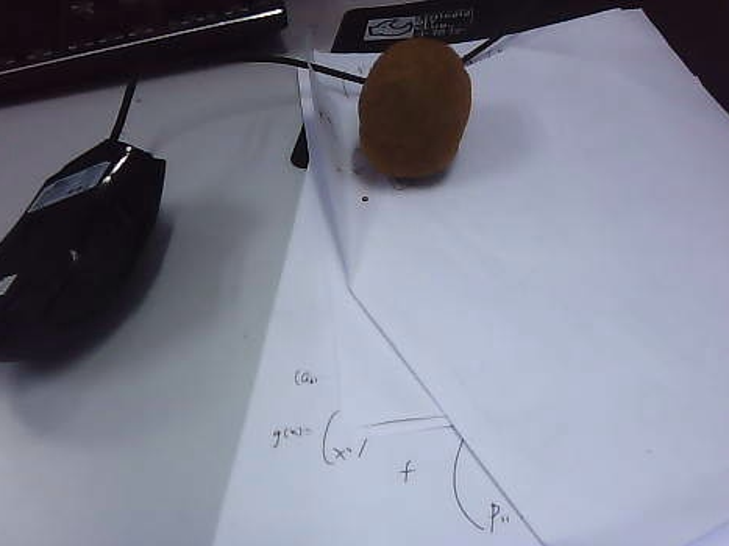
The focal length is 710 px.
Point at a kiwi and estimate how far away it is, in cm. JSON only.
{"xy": [417, 106], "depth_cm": 31.4}
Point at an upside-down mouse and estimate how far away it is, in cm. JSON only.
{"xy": [63, 253], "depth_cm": 26.0}
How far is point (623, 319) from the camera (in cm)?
27.1
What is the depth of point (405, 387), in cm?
25.8
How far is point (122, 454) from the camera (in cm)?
25.1
